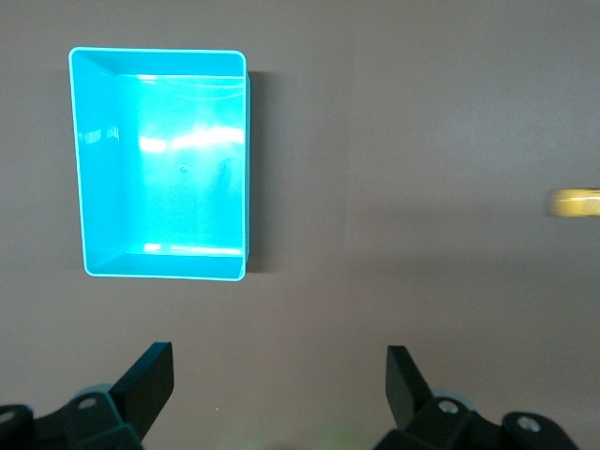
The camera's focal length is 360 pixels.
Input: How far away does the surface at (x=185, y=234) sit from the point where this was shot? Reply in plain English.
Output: The depth of the surface at (x=185, y=234) is 61.7cm.
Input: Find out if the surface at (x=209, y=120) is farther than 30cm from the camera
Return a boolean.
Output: true
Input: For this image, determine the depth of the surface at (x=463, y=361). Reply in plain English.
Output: The surface at (x=463, y=361) has a depth from the camera of 65.5cm.
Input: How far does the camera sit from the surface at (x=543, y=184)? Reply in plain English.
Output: The z-distance from the camera to the surface at (x=543, y=184) is 60.5cm.
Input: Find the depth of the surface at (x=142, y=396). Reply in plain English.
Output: From the viewpoint of this photo, the surface at (x=142, y=396) is 12.3cm away.
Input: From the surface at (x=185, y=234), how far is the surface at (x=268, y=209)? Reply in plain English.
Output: The 3D distance between the surface at (x=185, y=234) and the surface at (x=268, y=209) comes to 14.9cm.
